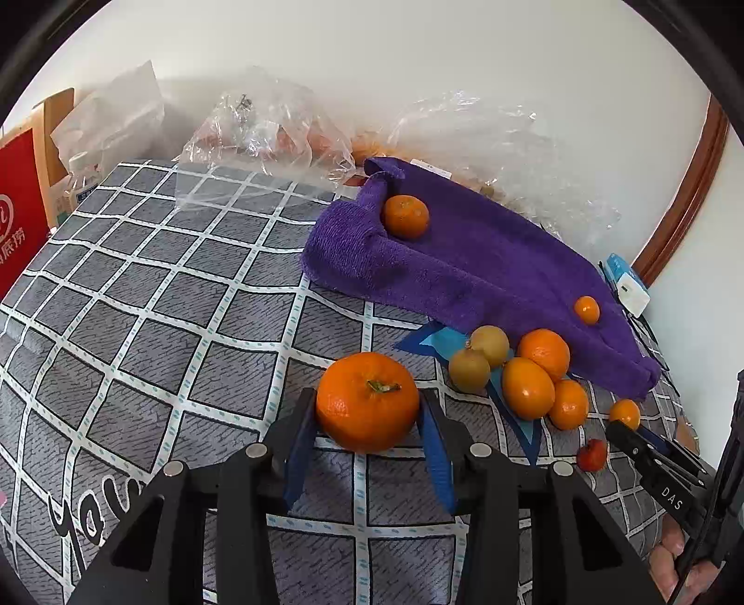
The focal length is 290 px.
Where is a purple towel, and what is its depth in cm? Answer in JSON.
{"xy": [481, 265], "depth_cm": 24.7}
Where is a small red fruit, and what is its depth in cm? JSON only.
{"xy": [593, 456], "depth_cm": 12.9}
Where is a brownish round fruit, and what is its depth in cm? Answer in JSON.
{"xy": [468, 368], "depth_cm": 14.3}
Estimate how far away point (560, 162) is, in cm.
35.2
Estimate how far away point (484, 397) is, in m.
0.156
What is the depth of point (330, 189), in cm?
24.3
